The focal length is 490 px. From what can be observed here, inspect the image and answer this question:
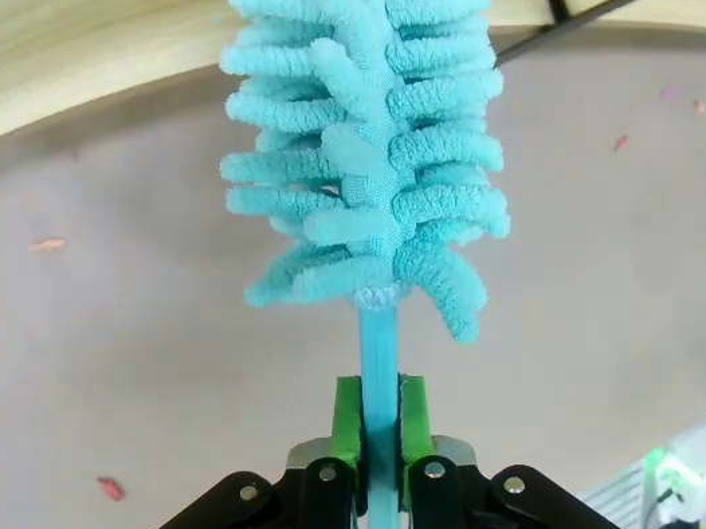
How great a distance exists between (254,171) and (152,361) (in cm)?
27.7

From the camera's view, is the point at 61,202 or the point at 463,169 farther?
the point at 61,202

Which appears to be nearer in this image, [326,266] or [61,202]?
[326,266]

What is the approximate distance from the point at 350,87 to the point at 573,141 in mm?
354

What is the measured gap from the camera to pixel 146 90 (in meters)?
0.172

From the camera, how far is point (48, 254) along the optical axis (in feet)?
1.008

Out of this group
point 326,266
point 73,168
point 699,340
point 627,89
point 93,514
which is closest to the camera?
point 326,266

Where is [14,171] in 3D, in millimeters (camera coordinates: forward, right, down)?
(293, -249, -71)

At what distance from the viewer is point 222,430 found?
13.86 inches

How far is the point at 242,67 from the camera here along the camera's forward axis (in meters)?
0.100

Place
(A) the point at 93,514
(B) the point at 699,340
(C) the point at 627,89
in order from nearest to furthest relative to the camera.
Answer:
(A) the point at 93,514
(C) the point at 627,89
(B) the point at 699,340

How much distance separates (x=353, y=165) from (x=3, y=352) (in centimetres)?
35.2

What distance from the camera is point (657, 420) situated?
1.486ft

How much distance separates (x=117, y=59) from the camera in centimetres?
16.2

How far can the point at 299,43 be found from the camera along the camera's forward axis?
0.336 ft

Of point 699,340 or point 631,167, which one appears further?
point 699,340

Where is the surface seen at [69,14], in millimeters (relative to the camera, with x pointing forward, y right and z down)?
(154, -115, -101)

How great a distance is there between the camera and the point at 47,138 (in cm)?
29.6

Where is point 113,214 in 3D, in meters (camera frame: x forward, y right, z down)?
(0.315, -0.169, -0.037)

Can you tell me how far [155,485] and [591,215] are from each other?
439mm

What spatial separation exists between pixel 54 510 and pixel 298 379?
255 mm

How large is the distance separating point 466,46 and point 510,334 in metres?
0.331

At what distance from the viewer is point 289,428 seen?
0.363m
